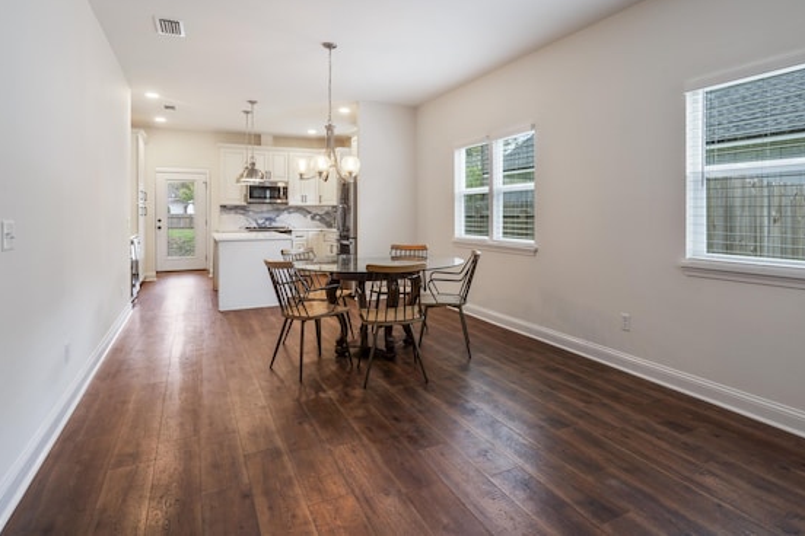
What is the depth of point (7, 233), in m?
1.951
